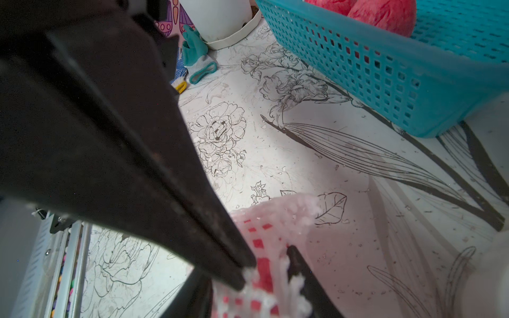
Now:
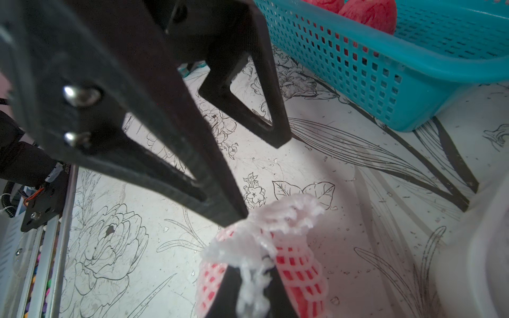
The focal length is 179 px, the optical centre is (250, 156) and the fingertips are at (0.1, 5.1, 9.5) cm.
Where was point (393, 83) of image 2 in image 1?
[410, 88]
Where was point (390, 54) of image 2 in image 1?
[404, 58]
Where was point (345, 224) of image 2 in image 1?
[357, 239]
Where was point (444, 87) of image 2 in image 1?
[470, 91]
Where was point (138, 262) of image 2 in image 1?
[150, 268]
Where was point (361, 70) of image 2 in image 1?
[375, 73]
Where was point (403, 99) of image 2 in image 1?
[422, 105]
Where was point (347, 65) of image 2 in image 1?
[358, 67]
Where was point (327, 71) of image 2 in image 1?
[339, 74]
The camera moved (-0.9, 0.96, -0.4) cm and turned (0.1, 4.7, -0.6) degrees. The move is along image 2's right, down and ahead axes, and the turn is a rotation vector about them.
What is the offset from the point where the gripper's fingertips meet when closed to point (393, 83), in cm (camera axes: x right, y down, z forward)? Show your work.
Match in image 1: (410, 88)
Lens distortion: small, but non-square pixels can throw off triangulation
Depth ≈ 14.6 cm
Right of the camera ≈ 11.7 cm
Down from the camera ≈ -5.5 cm
Offset = (right, down, depth) - fingertips = (11.7, -5.5, 14.6) - (0.1, 5.1, 9.5) = (11.6, -10.6, 5.1) cm
Between the fingers? no
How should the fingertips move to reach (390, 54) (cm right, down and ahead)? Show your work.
Match in image 1: (404, 58)
Lens distortion: small, but non-square pixels can throw off triangulation
Depth ≈ 11.5 cm
Right of the camera ≈ 9.0 cm
Down from the camera ≈ -6.1 cm
Offset = (right, down, depth) - fingertips = (9.0, -6.1, 11.5) - (0.1, 5.1, 9.5) = (8.9, -11.2, 2.0) cm
Between the fingers? no
